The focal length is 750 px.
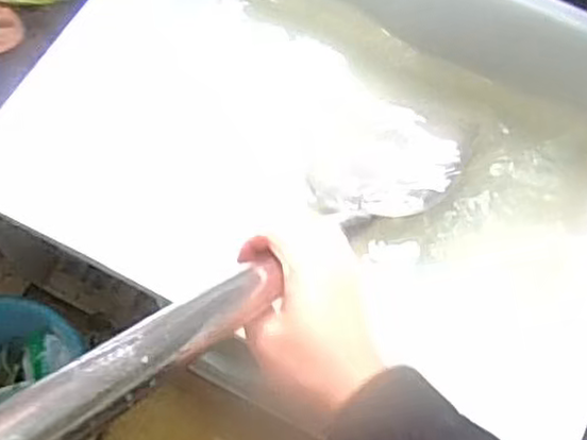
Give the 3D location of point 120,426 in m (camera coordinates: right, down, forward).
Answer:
(-0.283, 0.341, 1.266)

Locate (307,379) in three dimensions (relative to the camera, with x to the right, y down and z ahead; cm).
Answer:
(0.9, 9.2, 43.5)

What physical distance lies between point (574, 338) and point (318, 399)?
21.6 cm

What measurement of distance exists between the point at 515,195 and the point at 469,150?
0.193 feet

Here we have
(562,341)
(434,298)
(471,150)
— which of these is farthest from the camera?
(471,150)

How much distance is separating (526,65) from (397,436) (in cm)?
39.3

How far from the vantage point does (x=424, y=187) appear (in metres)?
0.644

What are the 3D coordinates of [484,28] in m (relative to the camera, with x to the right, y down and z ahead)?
(0.171, -0.171, 0.655)

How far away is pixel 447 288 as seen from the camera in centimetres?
60.7

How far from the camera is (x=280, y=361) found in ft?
1.451

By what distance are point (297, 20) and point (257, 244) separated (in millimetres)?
327

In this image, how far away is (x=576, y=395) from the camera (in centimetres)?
50.4

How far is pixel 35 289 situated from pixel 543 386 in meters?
1.003

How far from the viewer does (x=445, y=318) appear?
1.933ft

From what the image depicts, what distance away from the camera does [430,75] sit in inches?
27.46

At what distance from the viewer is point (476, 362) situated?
554 millimetres

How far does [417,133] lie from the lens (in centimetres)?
67.7

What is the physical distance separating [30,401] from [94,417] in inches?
1.08

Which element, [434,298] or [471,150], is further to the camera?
[471,150]

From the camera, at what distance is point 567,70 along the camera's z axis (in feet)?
2.110

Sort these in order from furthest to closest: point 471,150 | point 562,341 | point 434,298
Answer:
point 471,150 → point 434,298 → point 562,341
